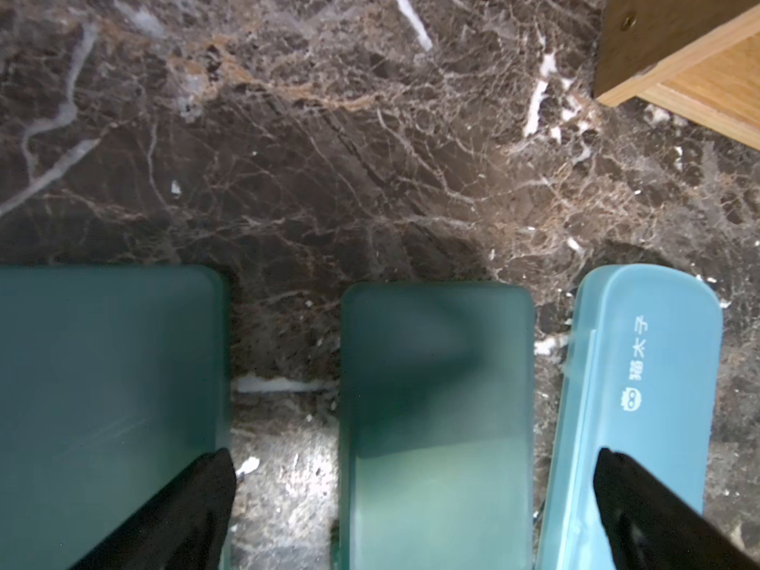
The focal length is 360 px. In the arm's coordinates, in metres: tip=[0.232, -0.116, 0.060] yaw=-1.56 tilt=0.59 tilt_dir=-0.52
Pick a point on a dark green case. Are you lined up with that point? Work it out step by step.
Dark green case: pixel (433, 377)
Going straight down, the gripper lands at: (400, 435)
Offset right in the image: about 0.012 m
Offset up in the image: about 0.017 m
Image right, in the arm's axes = (cos(yaw), sin(yaw)) = (cos(-1.56), sin(-1.56)) = (0.011, -1.000)
Image up, in the arm's axes = (-sin(yaw), cos(yaw)) = (1.000, 0.011)
Move = offset right * image right + offset up * image up = 0.012 * (0.011, -1.000) + 0.017 * (1.000, 0.011) = (0.017, -0.012) m
Target = tip + move = (0.232, -0.116) + (0.017, -0.012) = (0.249, -0.128) m
Distance to move = sqrt(0.017^2 + (-0.012)^2) = 0.021 m
Lined up (within 0.02 m)? 0.021 >= 0.02, so no
